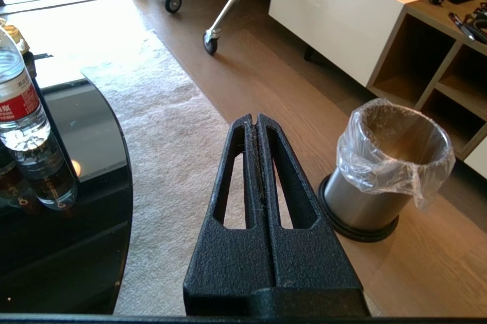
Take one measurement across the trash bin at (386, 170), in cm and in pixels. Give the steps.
Real span ≈ 36.6 cm
Edge pixels: (351, 238), (417, 111)
Span in pixels = √((417 − 351)² + (238 − 111)²) = 143 px
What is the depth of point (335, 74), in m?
1.44
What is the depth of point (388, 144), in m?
0.89
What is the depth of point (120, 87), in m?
1.28
